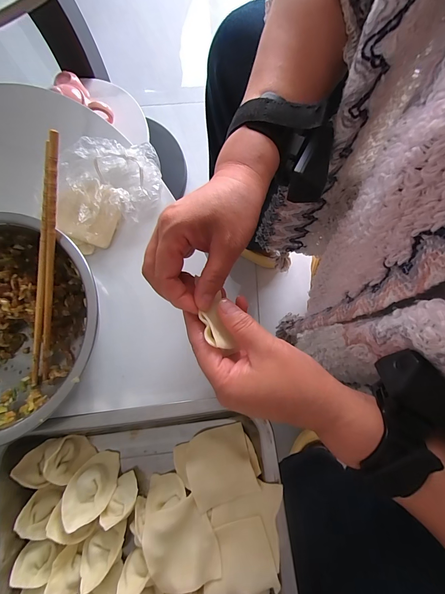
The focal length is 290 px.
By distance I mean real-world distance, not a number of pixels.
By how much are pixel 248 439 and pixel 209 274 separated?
164 mm

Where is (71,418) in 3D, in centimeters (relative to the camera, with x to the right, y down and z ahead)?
(-13.8, 11.0, 26.0)

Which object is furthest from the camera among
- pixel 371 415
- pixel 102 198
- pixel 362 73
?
pixel 102 198

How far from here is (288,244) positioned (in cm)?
45.9

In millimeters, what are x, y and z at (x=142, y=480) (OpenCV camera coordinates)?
(-79, 182, 282)

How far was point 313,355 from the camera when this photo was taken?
372 millimetres

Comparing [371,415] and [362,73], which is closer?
[371,415]

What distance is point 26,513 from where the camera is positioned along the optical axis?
0.830ft

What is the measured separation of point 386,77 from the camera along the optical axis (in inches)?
8.61

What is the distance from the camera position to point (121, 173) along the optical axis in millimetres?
346

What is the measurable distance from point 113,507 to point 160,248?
238 mm

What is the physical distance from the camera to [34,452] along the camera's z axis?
272 mm

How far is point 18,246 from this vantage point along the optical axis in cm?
29.8

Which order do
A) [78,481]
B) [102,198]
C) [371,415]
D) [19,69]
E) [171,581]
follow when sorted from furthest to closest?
1. [19,69]
2. [102,198]
3. [78,481]
4. [171,581]
5. [371,415]

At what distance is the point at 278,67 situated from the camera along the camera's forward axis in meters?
0.233

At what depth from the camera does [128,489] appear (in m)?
0.267

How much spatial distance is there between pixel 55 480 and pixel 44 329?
0.137 meters

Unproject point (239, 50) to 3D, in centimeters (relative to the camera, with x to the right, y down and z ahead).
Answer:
(1.9, -27.0, 31.4)

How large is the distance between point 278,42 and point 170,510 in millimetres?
402

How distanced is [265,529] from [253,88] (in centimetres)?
36.8

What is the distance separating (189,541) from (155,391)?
0.129 metres

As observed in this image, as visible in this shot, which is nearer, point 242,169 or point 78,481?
point 242,169

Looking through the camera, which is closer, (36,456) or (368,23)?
(368,23)
